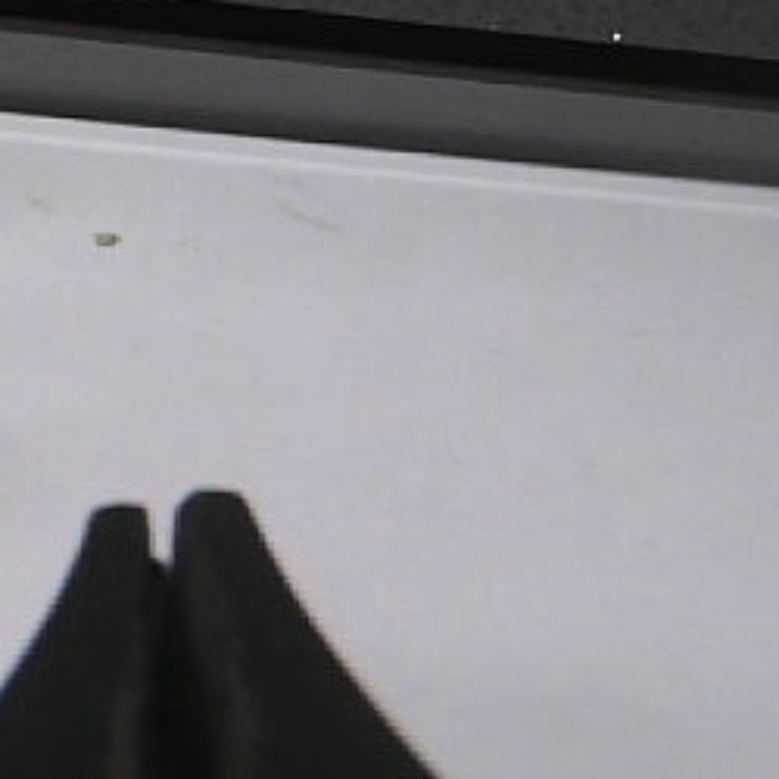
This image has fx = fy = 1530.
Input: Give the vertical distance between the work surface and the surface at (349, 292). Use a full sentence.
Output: Relative to the work surface, the height of the surface at (349, 292) is 0 mm.
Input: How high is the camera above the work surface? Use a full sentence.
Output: The lens's height over the work surface is 253 mm.
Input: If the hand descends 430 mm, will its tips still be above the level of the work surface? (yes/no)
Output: No
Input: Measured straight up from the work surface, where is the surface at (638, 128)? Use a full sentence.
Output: The surface at (638, 128) is 17 mm above the work surface.
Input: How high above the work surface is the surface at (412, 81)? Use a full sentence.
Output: Relative to the work surface, the height of the surface at (412, 81) is 27 mm.
